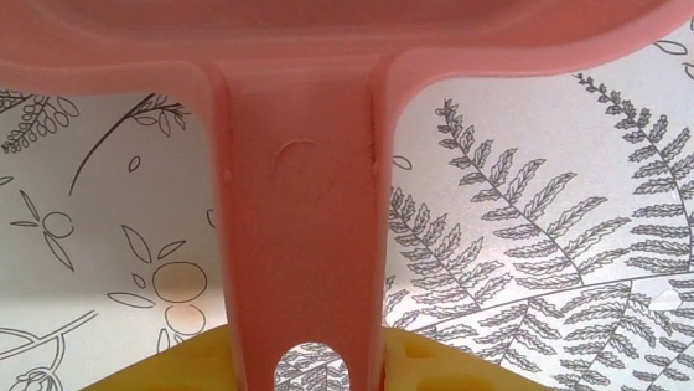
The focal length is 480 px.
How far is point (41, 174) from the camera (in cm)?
10.6
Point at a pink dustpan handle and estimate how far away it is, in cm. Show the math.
Position in the image: (304, 171)
Opposite edges: (225, 270), (381, 268)
Apparent span = sqrt((381 - 225)^2 + (270 - 268)^2) = 156 px
Actual span: about 2.3 cm
Depth = focal length * actual span / apparent span = 480 * 2.3 / 156 = 7.1 cm
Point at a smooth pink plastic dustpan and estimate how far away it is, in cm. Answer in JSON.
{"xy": [288, 4], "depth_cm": 9.4}
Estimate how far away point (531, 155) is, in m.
0.105
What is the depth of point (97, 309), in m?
0.116
